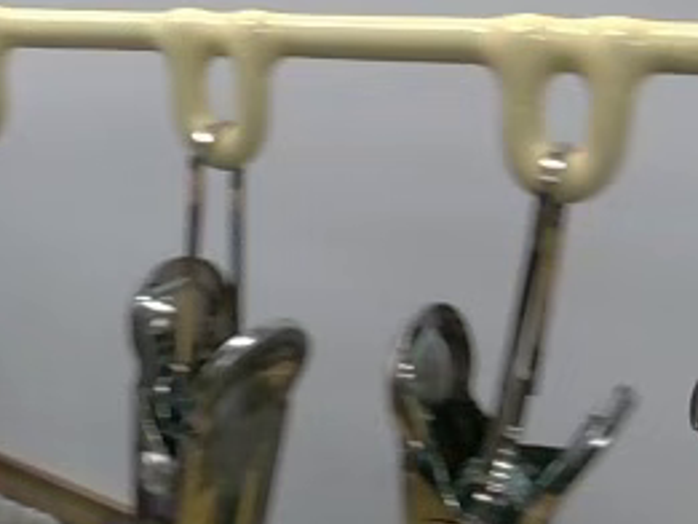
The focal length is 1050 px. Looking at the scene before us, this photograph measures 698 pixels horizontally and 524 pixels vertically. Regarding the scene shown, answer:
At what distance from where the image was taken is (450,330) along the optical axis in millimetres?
129

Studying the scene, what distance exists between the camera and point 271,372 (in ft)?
0.43

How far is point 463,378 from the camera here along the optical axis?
0.421 ft

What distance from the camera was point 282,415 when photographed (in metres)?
0.14
